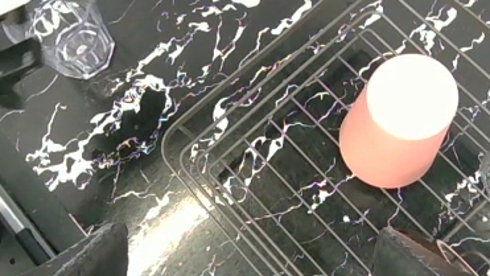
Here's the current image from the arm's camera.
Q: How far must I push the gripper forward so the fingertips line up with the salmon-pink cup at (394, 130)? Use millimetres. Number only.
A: 163
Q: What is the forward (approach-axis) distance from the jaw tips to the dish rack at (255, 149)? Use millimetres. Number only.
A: 263
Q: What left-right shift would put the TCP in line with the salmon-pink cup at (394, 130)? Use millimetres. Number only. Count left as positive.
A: -98
